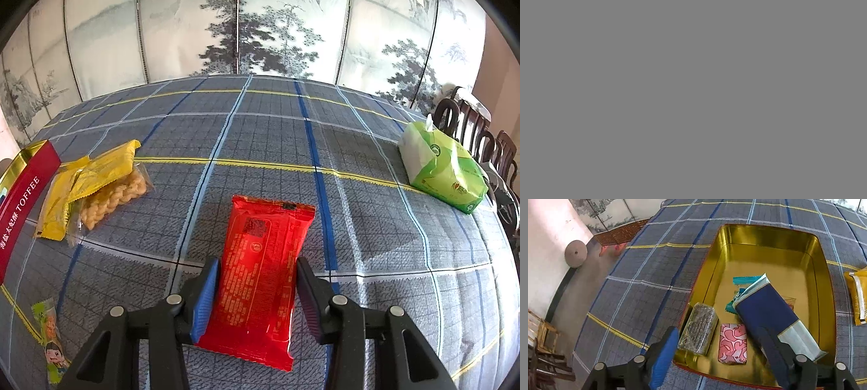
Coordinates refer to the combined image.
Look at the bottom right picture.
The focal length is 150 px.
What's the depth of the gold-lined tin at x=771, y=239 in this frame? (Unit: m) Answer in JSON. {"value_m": 0.248}
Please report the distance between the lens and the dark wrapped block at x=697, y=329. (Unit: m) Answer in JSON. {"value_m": 0.165}
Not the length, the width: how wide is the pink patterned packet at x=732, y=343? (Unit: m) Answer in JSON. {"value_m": 0.033}
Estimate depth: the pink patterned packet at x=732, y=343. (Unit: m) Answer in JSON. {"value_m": 0.160}
